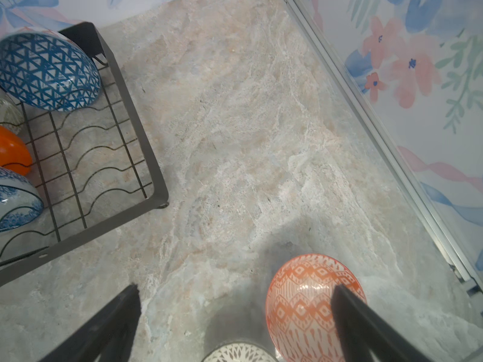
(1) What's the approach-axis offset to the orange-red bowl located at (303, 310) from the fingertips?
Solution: 10.3 centimetres
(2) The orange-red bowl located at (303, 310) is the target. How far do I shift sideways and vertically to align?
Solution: 9.2 centimetres to the right, then 17.3 centimetres down
